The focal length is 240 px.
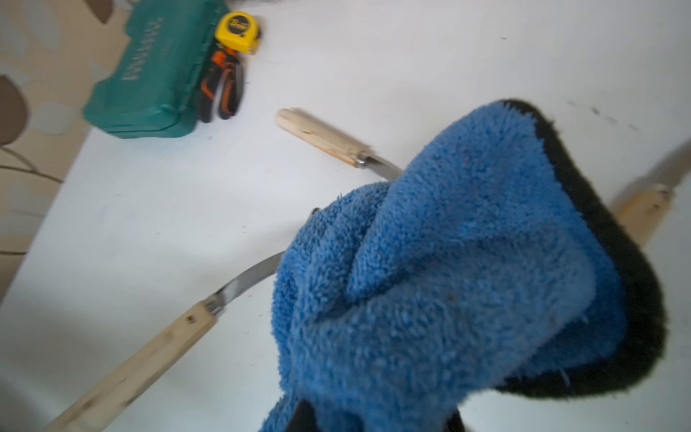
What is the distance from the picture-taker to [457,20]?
1.020 feet

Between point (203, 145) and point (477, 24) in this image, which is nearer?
point (477, 24)

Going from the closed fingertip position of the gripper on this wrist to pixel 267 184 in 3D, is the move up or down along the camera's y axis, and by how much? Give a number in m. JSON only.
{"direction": "up", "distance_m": 0.084}

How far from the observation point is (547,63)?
0.260 metres

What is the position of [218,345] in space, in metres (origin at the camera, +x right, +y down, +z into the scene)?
(-0.147, 0.140, 0.270)

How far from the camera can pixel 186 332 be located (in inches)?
7.82

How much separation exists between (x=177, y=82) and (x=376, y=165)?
0.318 meters

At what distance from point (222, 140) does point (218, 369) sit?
285mm

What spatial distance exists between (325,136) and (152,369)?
261mm

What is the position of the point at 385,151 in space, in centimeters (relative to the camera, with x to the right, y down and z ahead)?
(4.1, -6.5, 28.3)

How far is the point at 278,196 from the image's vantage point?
307 millimetres

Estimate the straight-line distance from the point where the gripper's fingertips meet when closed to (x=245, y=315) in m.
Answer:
0.220

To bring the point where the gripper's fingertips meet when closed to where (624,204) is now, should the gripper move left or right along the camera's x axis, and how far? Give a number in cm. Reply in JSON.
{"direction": "right", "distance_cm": 23.0}

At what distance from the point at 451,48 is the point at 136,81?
0.466 meters

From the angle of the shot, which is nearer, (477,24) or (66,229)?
(477,24)

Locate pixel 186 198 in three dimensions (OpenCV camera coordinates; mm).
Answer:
(-240, -18, 352)

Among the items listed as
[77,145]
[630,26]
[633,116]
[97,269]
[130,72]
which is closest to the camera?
[633,116]

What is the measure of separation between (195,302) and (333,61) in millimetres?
352

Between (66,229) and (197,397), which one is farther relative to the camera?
(66,229)

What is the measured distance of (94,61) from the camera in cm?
50.3

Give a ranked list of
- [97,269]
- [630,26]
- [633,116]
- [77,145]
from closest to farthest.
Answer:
[633,116]
[630,26]
[97,269]
[77,145]

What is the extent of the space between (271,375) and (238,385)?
3.9cm

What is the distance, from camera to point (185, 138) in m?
0.392

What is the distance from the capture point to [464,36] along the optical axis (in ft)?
0.986

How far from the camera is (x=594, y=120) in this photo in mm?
229

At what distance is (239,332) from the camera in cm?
26.7

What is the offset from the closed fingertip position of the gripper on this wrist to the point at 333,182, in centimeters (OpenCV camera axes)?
(-2.1, -8.3, 19.5)
